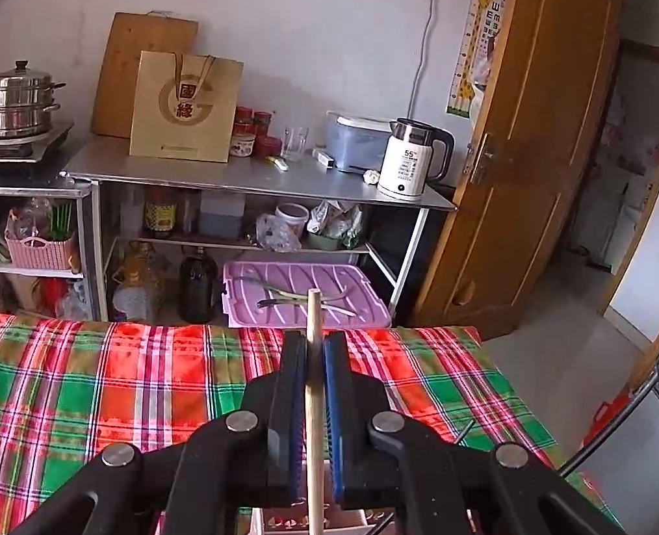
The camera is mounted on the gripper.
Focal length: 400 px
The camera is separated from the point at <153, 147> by one hundred six centimetres.
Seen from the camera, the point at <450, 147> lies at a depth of one hundred seventeen centimetres.
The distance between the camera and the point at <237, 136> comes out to one hundred twenty-five centimetres.
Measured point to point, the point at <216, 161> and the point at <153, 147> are twenty centimetres apart.
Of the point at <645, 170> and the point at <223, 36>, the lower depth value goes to the point at <223, 36>.
